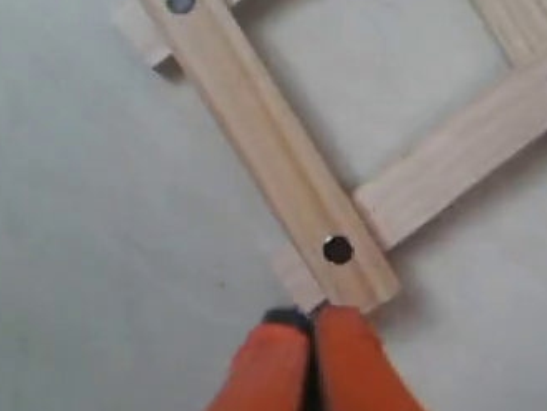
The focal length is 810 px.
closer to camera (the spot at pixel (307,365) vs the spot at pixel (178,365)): the spot at pixel (307,365)
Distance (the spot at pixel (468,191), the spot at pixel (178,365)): 9.3 centimeters
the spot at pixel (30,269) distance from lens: 22.5 centimeters
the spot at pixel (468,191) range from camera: 22.6 centimeters
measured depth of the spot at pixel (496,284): 22.7 centimeters
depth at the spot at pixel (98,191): 22.4 centimeters
